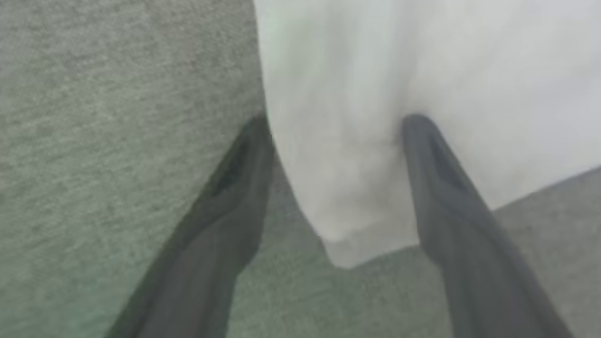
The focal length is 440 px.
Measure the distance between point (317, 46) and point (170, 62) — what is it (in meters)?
0.03

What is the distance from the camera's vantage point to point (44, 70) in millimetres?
90

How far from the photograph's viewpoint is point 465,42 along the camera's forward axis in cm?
9.3

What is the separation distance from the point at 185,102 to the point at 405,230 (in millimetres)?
55

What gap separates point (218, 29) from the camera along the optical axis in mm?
87

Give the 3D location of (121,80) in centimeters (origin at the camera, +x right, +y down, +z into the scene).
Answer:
(-3.5, -1.8, 9.0)

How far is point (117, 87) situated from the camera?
0.297 feet

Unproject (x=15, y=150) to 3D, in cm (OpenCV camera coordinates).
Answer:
(-5.7, -0.4, 9.5)

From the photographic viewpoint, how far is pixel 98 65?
0.09 metres

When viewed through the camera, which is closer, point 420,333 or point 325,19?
point 325,19

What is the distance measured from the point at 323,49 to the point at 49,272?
2.94 inches

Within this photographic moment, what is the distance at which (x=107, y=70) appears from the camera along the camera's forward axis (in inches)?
3.53

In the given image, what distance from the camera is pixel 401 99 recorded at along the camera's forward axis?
9.5 cm

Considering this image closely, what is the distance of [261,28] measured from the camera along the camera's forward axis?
3.40 inches

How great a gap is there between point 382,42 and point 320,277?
0.05m

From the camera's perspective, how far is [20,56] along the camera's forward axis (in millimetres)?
89

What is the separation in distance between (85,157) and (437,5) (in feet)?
0.26

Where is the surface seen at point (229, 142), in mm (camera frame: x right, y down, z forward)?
(-15, -6, 93)

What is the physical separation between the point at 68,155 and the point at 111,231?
0.02 m

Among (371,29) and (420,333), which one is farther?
(420,333)
